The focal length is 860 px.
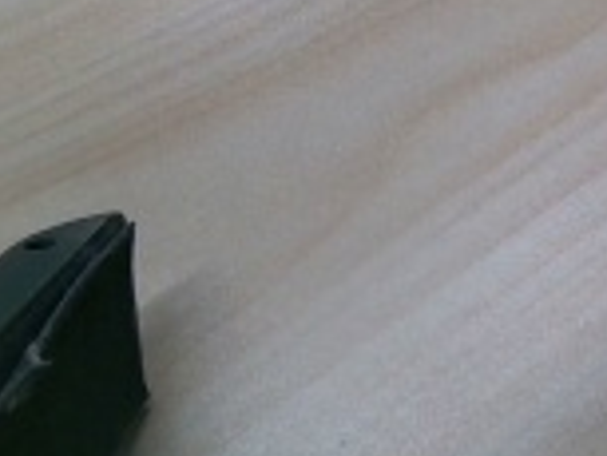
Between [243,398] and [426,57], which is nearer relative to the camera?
[243,398]

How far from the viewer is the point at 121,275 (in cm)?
8.7

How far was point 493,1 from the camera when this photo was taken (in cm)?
12.9

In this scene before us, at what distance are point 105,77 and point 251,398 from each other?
0.05m

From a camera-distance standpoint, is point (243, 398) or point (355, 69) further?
point (355, 69)

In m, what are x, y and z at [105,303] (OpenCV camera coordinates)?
(-0.018, 0.007, 0.083)

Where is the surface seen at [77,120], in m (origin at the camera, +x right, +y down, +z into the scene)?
(-0.031, -0.015, 0.125)

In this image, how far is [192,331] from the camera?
0.358 ft

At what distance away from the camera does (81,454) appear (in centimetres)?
7.9

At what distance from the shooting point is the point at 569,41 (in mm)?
124

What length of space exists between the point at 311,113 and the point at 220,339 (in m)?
0.04

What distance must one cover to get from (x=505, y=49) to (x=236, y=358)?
6.0cm

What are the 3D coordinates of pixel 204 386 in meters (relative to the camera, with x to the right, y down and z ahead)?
(-0.012, 0.019, 0.106)

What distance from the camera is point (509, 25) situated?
12.7cm

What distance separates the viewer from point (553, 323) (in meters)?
0.10

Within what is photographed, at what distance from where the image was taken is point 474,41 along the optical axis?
12.6cm

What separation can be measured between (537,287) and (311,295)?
2.9 cm

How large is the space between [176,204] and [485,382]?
0.153ft

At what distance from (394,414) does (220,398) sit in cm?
2.1

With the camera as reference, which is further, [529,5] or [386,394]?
[529,5]

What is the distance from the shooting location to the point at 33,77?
0.422 feet
